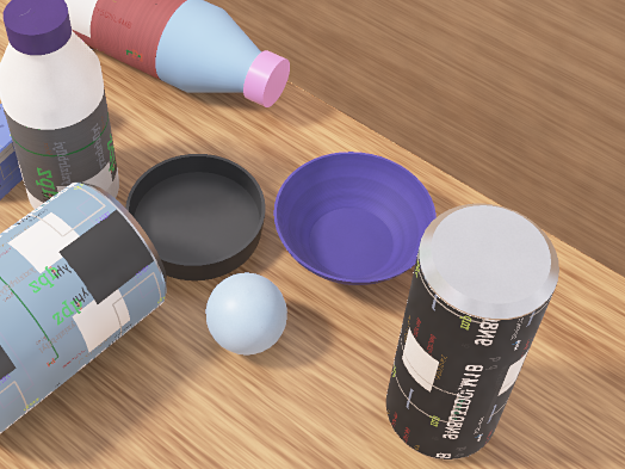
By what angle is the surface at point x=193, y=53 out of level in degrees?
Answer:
52
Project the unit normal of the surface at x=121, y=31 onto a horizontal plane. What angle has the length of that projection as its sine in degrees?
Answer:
62
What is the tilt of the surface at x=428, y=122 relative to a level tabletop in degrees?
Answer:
90
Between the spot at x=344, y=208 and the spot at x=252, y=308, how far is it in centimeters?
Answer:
10.2
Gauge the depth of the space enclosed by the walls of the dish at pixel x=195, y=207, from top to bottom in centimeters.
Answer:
1.3
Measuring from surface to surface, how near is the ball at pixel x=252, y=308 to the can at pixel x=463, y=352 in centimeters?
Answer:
5.6
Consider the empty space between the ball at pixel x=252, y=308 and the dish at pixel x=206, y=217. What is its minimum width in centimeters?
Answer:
1.6
